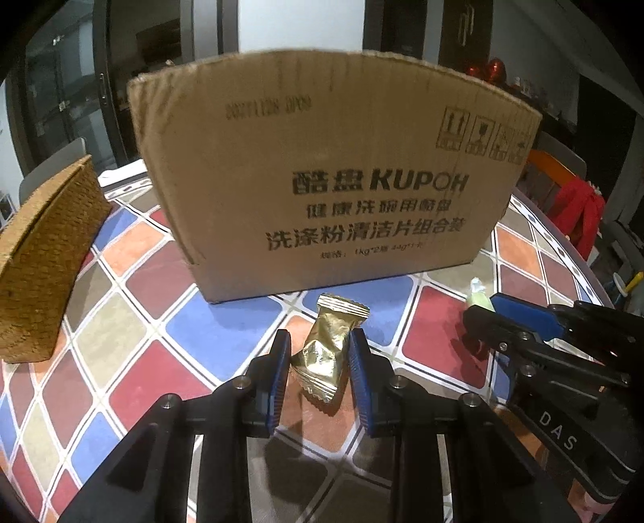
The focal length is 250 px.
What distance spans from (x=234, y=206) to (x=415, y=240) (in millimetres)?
116

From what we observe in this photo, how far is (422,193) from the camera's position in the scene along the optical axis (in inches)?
4.92

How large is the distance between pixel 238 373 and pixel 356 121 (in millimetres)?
149

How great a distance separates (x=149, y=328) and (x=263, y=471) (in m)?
0.13

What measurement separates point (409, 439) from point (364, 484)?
0.08m

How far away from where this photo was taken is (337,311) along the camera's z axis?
13.0 centimetres

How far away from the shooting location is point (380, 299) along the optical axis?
17.7cm

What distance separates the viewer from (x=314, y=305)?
0.17 m

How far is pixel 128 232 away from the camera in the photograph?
0.23 metres

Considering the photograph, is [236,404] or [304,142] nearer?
[236,404]

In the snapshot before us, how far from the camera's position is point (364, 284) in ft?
0.60

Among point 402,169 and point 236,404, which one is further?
point 402,169

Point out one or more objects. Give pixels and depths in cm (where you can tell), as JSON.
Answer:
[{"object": "woven basket", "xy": [44, 262]}, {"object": "gold foil packet", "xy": [328, 346], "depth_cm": 11.6}]

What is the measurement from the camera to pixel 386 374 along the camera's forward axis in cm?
8.4

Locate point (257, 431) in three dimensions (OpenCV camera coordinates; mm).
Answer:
(-19, 48, 63)

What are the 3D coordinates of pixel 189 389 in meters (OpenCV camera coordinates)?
(-0.080, 0.072, 0.127)

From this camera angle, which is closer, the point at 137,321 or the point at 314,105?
the point at 314,105

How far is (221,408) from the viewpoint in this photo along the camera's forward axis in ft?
0.21
